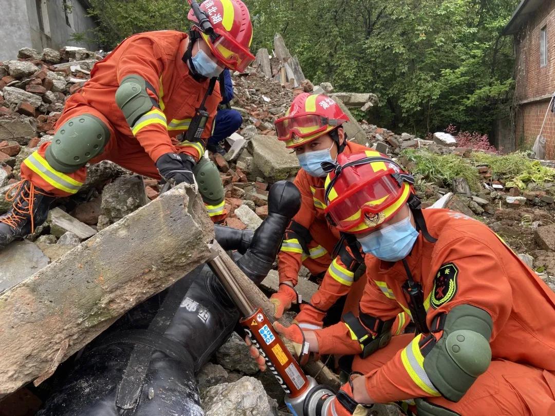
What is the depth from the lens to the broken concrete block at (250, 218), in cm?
373.2
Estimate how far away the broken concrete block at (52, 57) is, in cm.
675.8
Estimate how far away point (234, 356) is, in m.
2.201
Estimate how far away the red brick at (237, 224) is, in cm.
351.8
